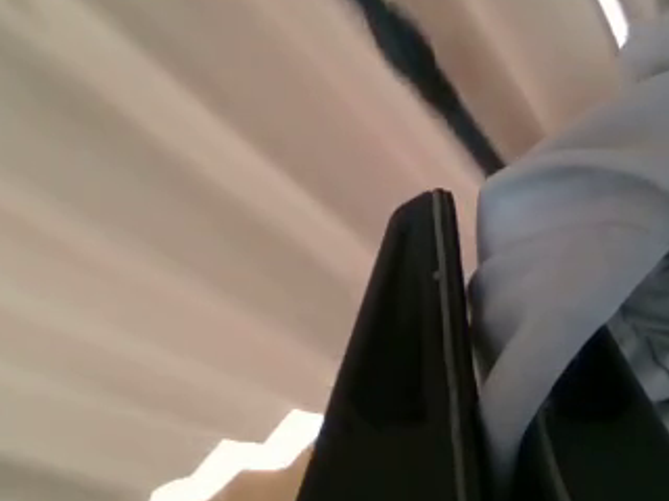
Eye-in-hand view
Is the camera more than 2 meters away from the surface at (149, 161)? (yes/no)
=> no
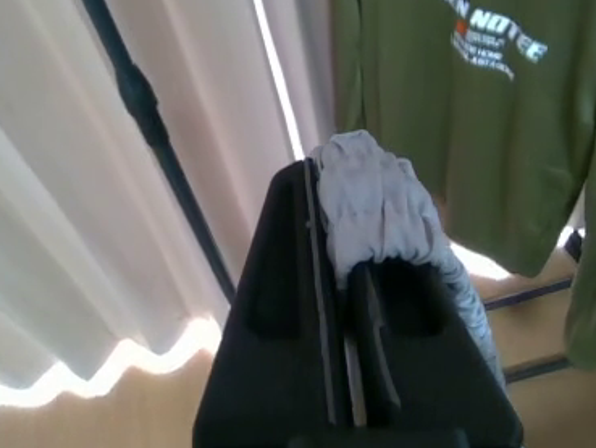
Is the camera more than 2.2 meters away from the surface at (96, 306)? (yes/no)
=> no
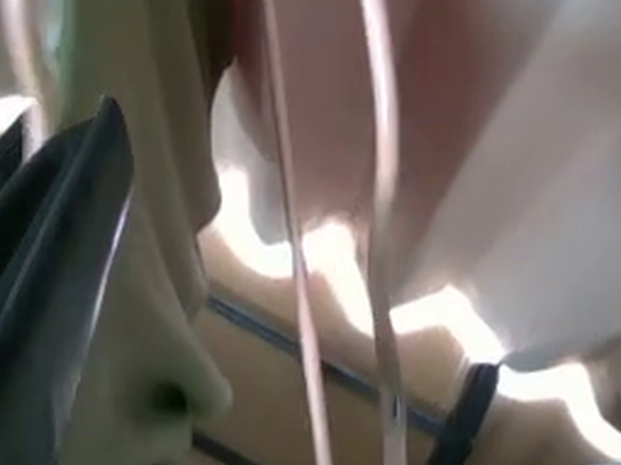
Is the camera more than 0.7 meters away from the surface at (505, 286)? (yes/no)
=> yes
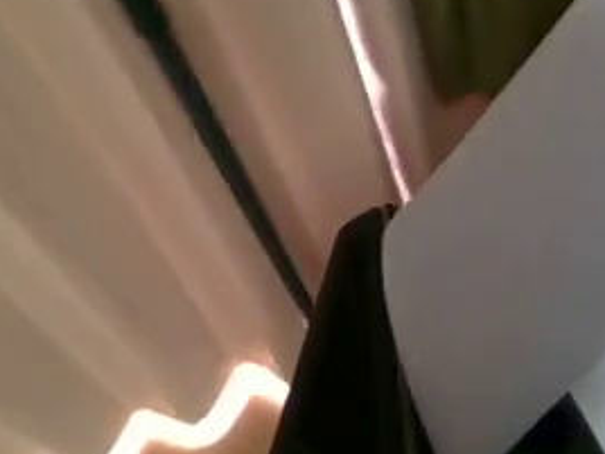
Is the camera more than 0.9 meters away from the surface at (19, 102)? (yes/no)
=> no
